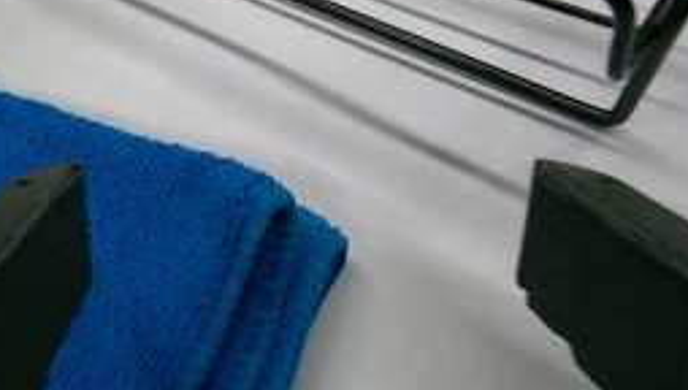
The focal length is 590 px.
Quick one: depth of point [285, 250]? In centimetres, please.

12.2 cm

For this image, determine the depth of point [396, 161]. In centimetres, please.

15.0 cm

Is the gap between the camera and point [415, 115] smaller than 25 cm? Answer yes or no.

yes

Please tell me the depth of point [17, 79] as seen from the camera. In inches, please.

6.9 in

